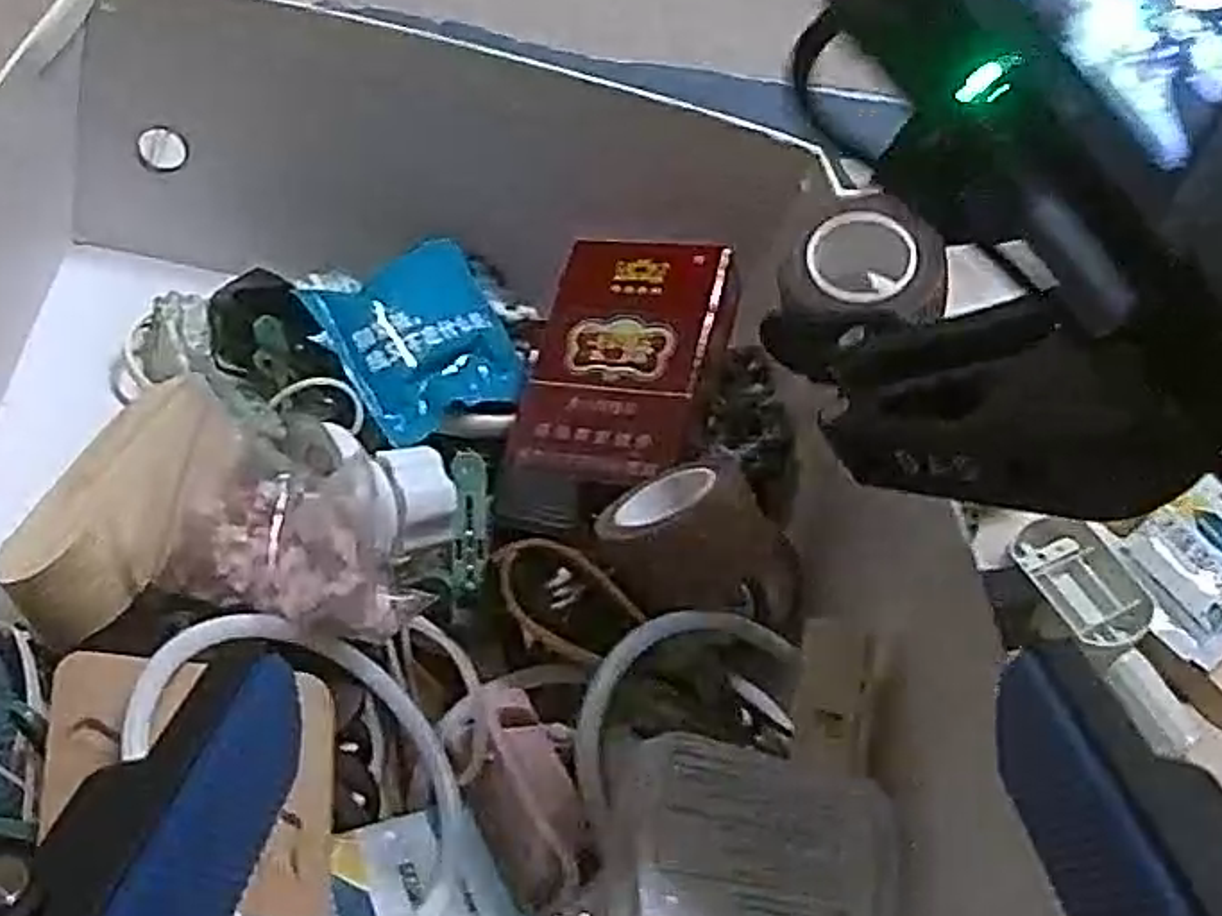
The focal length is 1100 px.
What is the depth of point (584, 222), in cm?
39.0
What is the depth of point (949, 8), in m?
0.146
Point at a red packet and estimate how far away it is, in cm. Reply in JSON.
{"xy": [644, 317], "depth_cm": 34.7}
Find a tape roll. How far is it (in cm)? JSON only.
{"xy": [684, 535], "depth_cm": 27.9}
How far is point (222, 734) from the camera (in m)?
0.096
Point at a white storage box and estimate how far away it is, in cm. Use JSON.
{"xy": [337, 140], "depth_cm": 36.1}
